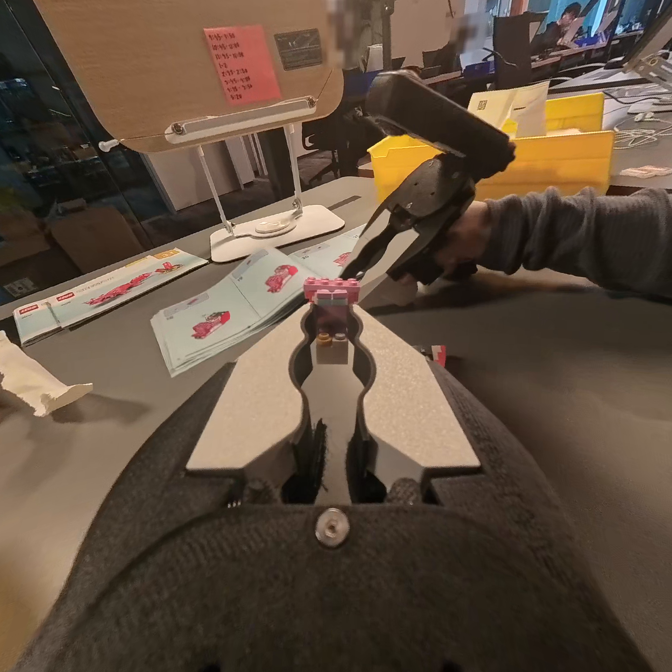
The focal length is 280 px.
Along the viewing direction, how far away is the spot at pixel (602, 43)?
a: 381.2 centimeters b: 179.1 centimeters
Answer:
a
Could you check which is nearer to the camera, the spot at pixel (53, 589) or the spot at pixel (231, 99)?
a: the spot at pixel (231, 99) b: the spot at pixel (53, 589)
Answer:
b
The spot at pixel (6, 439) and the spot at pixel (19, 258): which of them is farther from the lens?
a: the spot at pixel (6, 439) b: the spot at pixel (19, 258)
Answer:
b
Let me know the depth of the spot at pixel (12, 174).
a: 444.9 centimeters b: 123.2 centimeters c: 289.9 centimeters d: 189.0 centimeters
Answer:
c
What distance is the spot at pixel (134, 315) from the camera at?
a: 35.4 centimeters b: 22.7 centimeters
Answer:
a
